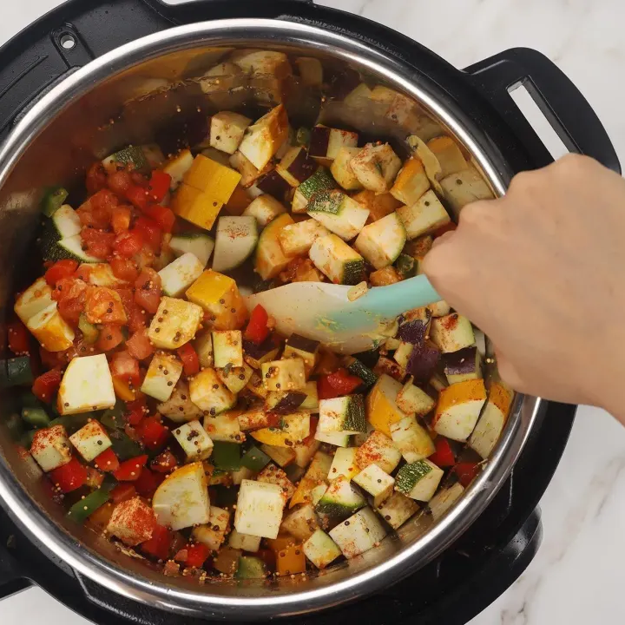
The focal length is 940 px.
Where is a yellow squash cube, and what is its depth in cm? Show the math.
Position in the image: (219, 299)
Opposite edges: (199, 276), (242, 326)
Span in the image = √((242 - 199)² + (326 - 276)²) = 66 px
Physical span ≈ 3.0 cm
Distance from the camera = focal length · physical span / span in the image = 940 · 3.0 / 66 = 42.7 cm
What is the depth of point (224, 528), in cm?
42.6
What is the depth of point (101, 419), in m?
0.42
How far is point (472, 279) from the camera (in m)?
0.30
